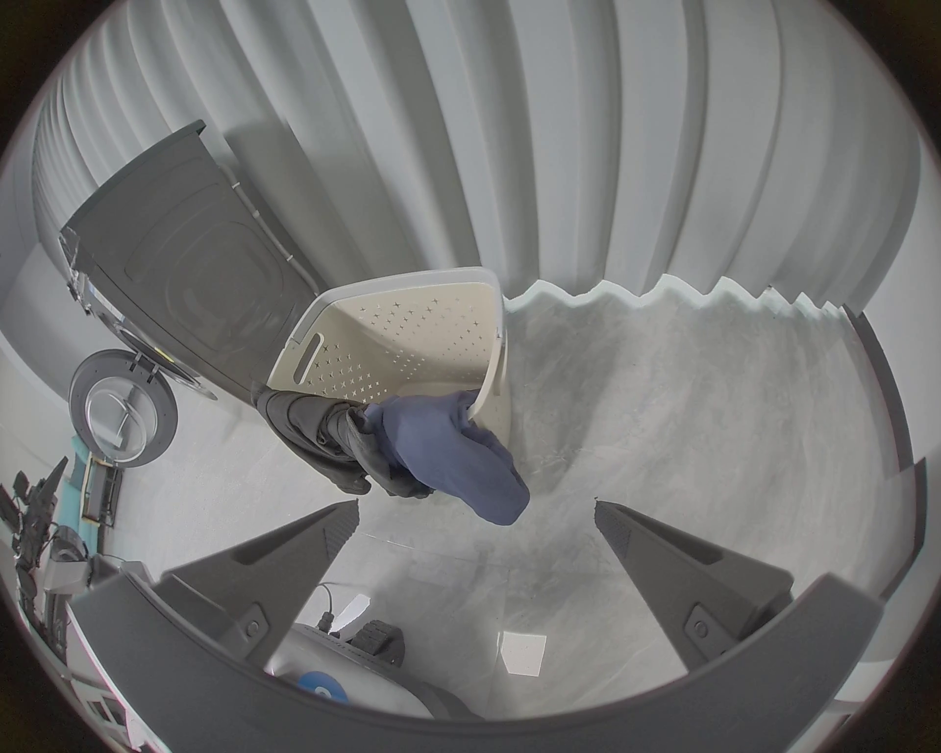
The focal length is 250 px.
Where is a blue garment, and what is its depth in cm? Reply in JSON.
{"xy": [426, 435], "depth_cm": 24.1}
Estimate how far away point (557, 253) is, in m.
0.667
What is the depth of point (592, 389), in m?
0.606
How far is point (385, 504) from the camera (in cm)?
56.4
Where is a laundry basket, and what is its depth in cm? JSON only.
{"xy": [419, 333], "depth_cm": 53.0}
